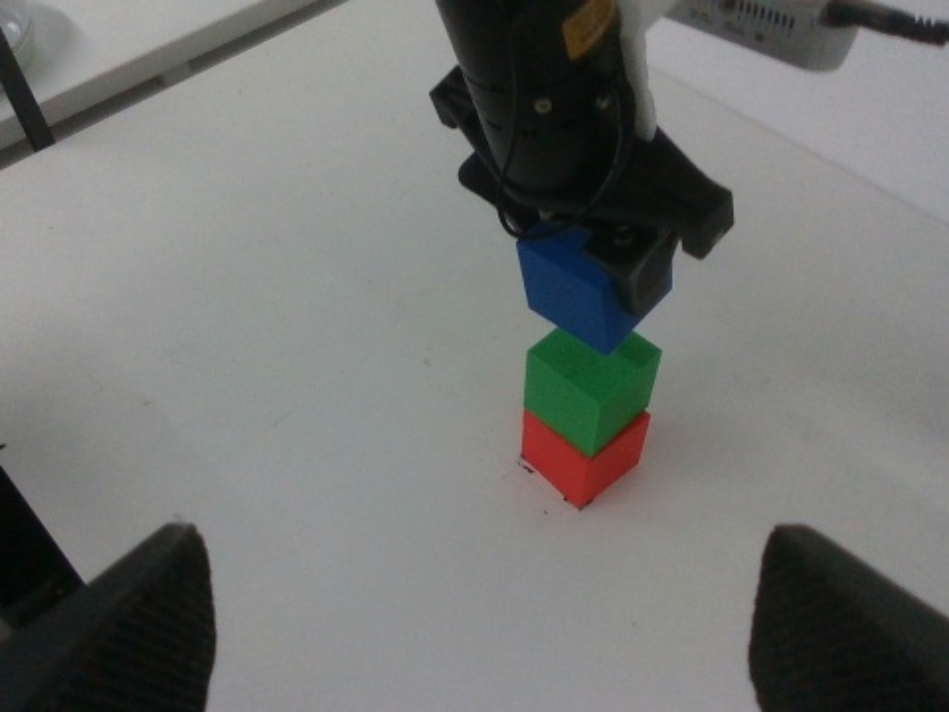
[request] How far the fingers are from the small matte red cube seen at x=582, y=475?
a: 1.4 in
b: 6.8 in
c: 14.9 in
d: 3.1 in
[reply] c
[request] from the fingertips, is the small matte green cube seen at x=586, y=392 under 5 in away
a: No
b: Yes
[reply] a
